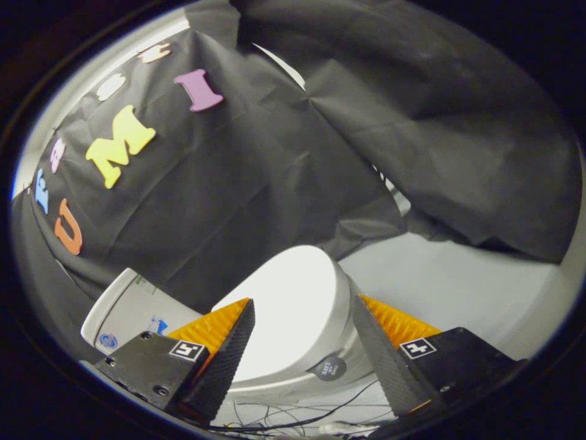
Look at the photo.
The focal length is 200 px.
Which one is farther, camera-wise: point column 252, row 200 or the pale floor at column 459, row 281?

point column 252, row 200

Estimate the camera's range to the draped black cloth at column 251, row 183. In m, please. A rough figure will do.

around 1.01 m

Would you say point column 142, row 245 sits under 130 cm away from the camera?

yes

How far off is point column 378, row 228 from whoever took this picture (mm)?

around 1049 mm

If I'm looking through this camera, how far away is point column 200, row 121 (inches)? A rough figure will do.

around 31 in

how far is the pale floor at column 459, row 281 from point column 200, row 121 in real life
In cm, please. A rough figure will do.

around 136 cm

